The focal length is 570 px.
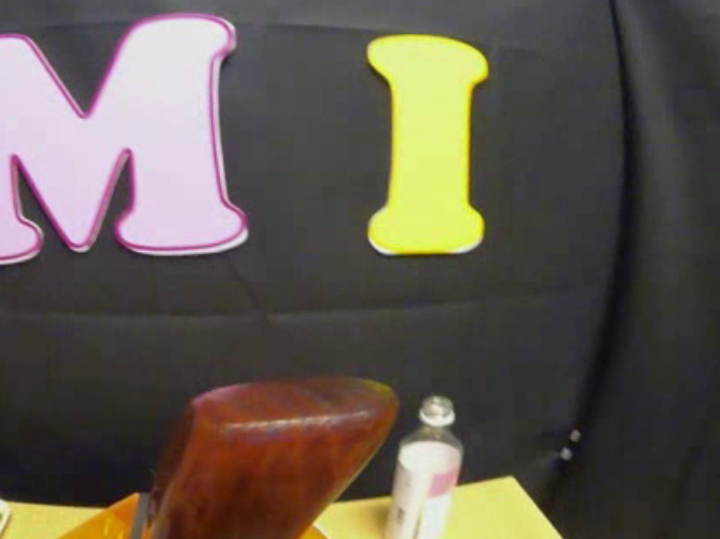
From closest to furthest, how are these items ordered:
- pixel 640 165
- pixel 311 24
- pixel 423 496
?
1. pixel 423 496
2. pixel 311 24
3. pixel 640 165

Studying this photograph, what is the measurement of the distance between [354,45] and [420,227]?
0.887 ft

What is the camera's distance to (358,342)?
70.0 centimetres

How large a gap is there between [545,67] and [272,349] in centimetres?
60.0

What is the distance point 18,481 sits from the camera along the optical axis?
0.599 meters

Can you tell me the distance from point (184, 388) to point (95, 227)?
0.249m

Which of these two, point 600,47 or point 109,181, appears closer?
point 109,181

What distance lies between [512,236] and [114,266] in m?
0.529

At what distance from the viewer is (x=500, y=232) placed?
75.0 centimetres

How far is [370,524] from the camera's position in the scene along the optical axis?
55.2cm

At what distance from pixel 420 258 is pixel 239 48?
0.366 metres

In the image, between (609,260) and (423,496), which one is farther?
(609,260)

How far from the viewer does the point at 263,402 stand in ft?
0.223

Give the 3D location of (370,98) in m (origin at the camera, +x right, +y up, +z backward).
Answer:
(0.022, 0.237, -0.657)

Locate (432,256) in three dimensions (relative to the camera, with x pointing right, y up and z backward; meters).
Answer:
(0.096, 0.018, -0.717)

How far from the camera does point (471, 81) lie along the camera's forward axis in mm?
701

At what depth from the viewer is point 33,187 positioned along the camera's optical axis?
1.754ft

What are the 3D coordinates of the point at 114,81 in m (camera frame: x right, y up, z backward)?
(-0.263, 0.243, -0.539)

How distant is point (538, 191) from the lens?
763 mm

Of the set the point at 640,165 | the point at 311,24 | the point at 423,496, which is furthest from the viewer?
the point at 640,165

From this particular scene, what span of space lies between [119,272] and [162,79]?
0.851 feet

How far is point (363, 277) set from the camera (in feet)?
2.255
